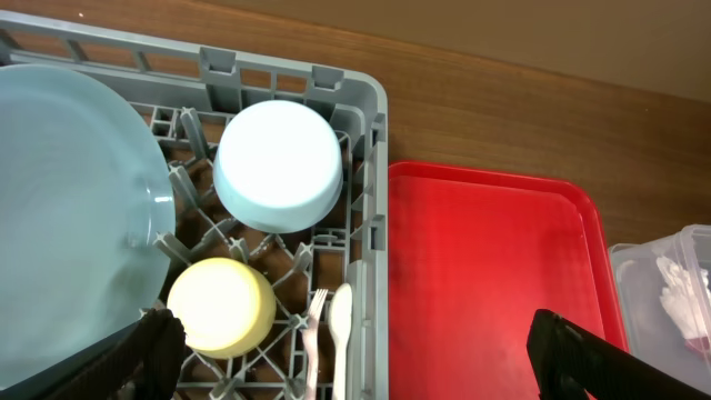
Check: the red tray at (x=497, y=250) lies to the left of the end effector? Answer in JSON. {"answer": false}
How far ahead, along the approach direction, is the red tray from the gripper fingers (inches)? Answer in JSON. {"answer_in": 10.8}
